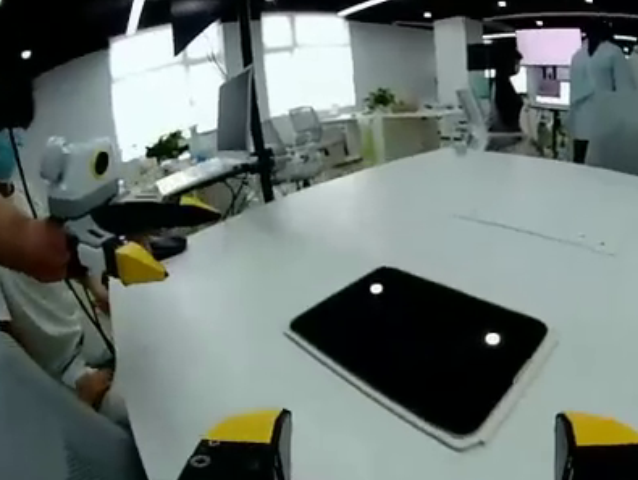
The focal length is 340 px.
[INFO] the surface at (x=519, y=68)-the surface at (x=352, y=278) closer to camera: The surface at (x=352, y=278).
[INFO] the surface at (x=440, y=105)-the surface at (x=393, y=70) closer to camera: The surface at (x=440, y=105).
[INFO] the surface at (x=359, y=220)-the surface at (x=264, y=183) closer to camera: The surface at (x=359, y=220).
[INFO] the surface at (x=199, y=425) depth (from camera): 25.8 cm.
